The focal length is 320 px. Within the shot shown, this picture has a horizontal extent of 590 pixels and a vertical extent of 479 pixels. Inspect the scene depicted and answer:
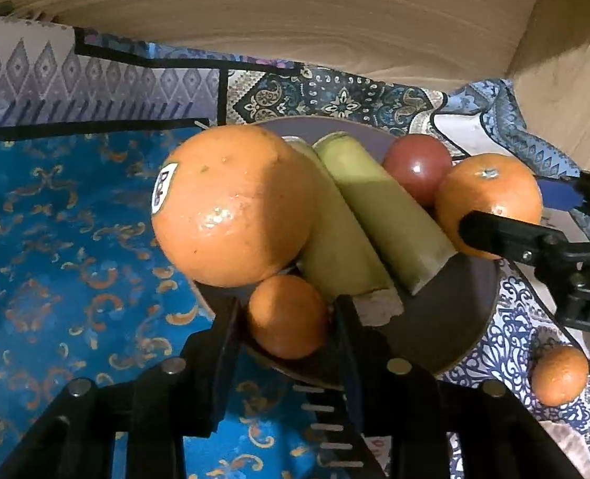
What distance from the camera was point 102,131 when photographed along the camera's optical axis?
159 millimetres

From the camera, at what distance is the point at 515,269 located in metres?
0.20

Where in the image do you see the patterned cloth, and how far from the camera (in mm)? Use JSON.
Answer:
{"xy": [26, 252], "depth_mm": 136}

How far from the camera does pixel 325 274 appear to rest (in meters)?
0.14

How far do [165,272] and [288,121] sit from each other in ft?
0.46

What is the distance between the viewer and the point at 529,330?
166 millimetres

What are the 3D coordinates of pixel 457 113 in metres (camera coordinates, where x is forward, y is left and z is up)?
(0.323, -0.192, 0.146)

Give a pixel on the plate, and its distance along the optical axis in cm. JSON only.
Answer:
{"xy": [462, 320], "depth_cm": 15.4}

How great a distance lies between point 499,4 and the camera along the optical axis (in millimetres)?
247

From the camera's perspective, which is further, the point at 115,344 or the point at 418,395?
the point at 115,344

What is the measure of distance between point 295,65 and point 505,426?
0.944ft

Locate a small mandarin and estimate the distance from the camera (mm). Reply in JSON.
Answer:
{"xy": [286, 322], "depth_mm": 109}

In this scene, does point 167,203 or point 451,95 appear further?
point 451,95

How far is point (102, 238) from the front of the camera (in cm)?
15.4

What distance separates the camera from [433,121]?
329mm

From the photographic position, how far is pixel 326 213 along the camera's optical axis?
0.487 ft

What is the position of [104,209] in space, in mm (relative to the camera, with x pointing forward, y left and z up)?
(169, 115, 17)

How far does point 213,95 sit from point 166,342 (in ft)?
0.59

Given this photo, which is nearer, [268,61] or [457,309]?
[457,309]

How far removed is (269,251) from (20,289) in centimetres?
13.7
